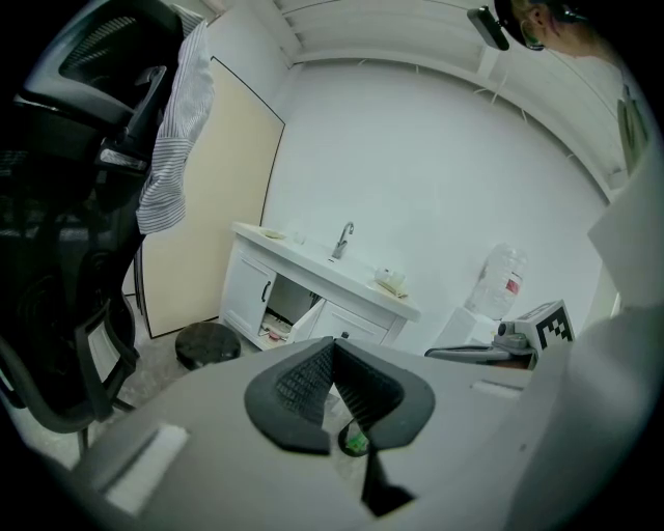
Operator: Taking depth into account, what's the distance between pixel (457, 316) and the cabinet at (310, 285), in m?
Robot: 0.969 m
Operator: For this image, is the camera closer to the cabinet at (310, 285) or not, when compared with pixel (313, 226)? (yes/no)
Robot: yes
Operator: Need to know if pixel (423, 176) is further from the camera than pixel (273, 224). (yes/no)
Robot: no
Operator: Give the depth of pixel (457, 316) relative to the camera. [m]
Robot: 0.846 m
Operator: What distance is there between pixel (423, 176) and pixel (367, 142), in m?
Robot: 0.492 m
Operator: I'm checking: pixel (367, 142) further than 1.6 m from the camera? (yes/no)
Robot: no
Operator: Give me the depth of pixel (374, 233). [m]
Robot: 1.041 m
